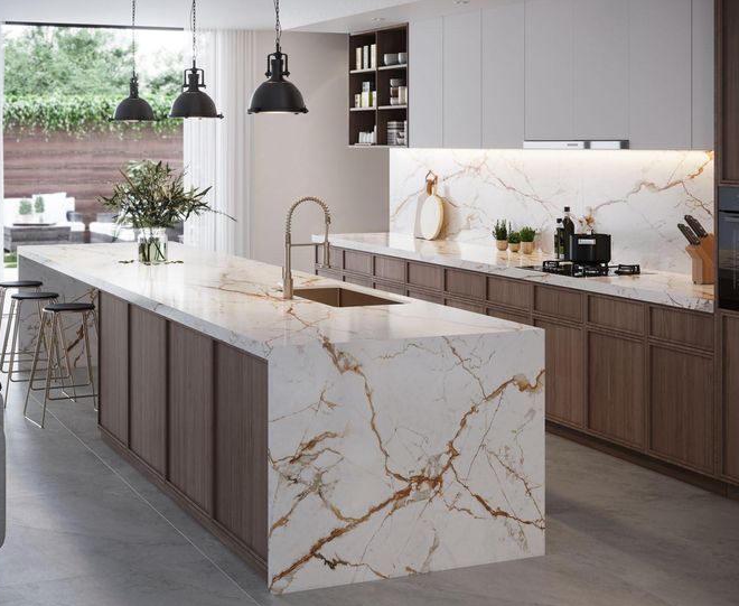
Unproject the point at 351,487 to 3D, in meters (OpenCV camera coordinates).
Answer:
(-0.07, 0.65, 4.13)

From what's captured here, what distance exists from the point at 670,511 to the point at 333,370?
71.6 inches

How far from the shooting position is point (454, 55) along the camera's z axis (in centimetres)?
762

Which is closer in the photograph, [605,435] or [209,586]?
[209,586]

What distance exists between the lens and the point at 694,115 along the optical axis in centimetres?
564

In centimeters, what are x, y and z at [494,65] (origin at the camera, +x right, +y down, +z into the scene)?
(77, -147, 718)

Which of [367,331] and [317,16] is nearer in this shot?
[367,331]

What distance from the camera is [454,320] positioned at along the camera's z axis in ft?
14.9

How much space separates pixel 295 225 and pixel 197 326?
244 inches

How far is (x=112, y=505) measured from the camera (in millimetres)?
5036

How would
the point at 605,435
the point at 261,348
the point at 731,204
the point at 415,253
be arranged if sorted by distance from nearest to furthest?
the point at 261,348, the point at 731,204, the point at 605,435, the point at 415,253

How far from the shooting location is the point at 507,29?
7040 mm

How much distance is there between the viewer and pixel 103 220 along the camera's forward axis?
42.1 feet

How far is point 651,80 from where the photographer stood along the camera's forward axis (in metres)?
5.89

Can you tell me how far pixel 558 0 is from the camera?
656cm

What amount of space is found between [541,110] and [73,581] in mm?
3938

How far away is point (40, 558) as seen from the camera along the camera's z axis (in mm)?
4373

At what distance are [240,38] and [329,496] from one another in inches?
282

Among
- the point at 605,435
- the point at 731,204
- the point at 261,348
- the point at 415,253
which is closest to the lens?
the point at 261,348

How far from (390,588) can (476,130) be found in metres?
3.98

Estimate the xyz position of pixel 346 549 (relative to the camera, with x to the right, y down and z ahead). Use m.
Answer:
(-0.08, 0.87, 4.14)

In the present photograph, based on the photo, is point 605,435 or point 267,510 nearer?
point 267,510

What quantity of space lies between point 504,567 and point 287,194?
6872 millimetres
